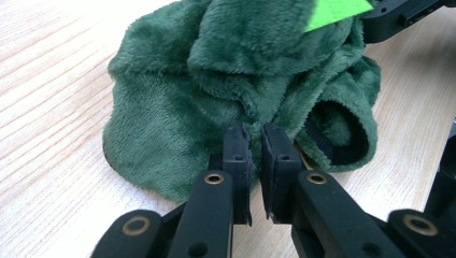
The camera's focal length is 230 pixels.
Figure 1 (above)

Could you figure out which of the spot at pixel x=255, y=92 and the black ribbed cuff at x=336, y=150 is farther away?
The black ribbed cuff at x=336, y=150.
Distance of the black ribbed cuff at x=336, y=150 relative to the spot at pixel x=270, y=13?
About 8.3 centimeters.
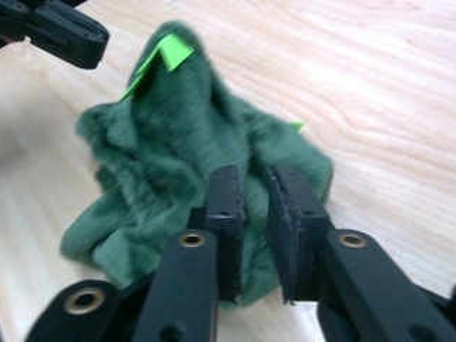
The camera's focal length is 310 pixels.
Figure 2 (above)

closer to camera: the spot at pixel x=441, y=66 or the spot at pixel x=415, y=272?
The spot at pixel x=415, y=272.
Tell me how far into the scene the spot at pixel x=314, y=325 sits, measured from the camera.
About 14.6 centimeters.
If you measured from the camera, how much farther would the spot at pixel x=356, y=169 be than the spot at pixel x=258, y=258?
About 7.2 centimeters.
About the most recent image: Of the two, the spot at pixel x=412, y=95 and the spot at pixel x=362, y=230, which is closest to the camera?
The spot at pixel x=362, y=230.
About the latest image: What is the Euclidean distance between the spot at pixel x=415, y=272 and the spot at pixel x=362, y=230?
About 3.1 centimeters.
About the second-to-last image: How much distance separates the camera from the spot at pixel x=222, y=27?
About 10.2 centimeters.
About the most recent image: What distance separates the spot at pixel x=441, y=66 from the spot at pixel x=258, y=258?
About 22.0 centimeters.
